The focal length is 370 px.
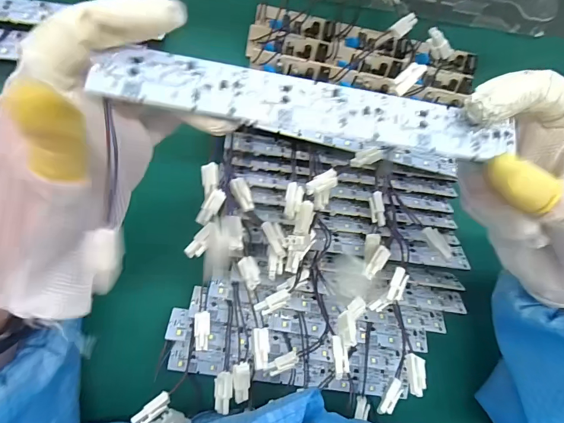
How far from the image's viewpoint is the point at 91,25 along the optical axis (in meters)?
0.14

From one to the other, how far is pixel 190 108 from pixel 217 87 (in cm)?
1.5

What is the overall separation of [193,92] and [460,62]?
265mm

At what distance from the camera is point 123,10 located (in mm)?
139

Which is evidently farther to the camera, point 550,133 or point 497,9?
point 497,9

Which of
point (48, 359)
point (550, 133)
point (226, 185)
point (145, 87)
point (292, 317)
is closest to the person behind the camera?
point (145, 87)

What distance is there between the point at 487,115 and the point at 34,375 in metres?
0.26

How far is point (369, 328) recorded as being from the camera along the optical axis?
29.9 cm

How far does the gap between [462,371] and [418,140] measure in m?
0.28

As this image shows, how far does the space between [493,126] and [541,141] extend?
0.03 m

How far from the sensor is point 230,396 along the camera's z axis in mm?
253

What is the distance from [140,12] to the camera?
0.459 feet

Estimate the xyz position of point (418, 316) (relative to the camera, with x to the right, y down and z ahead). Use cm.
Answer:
(11.2, 8.6, 30.4)

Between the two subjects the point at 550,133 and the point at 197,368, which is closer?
the point at 550,133

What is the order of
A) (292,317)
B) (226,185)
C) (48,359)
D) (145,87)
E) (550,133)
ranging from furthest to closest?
1. (292,317)
2. (226,185)
3. (48,359)
4. (550,133)
5. (145,87)

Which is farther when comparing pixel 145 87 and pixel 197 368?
pixel 197 368

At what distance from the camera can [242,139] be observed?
0.29m

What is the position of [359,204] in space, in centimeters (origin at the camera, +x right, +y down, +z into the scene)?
(6.3, -0.6, 30.1)

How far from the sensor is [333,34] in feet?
0.99

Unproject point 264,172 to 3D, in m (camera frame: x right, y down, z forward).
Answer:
(-0.014, -0.031, 0.292)

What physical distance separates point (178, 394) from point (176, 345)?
40mm

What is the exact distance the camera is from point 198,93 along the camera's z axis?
15.6 centimetres

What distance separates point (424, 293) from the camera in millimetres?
306
